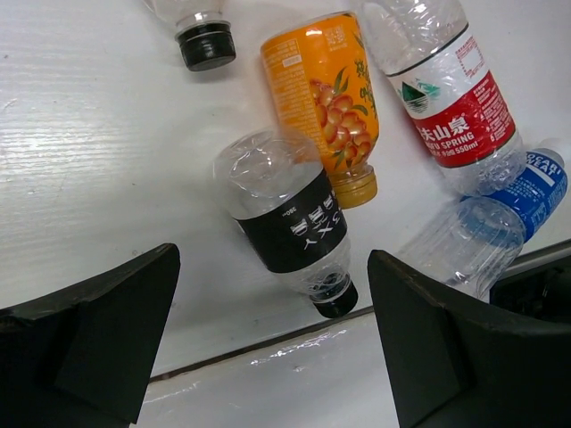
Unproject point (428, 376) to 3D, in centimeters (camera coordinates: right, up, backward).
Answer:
(3.5, -3.9, -8.6)

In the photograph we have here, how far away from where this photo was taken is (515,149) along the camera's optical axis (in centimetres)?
27.0

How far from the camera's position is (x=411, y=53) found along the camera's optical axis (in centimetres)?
24.0

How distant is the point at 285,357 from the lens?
0.865 ft

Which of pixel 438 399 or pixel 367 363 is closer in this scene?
pixel 438 399

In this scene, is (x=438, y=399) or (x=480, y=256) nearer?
(x=438, y=399)

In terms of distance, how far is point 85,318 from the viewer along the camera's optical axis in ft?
0.273

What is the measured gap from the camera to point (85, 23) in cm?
19.4

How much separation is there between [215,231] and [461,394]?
18.7cm

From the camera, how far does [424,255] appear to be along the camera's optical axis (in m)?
0.311

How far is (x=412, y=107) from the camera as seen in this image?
0.267 metres

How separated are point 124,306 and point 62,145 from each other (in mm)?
137

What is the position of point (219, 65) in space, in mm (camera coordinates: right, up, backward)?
(-39, 91, -210)

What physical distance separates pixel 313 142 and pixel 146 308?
0.132m

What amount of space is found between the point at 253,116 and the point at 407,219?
0.525 ft

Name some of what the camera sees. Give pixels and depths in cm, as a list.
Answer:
- short orange bottle (325,98): 19.8 cm
- red-labelled bottle (446,89): 24.3 cm

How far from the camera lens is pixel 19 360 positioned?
0.063 metres

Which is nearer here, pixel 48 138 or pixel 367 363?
pixel 48 138
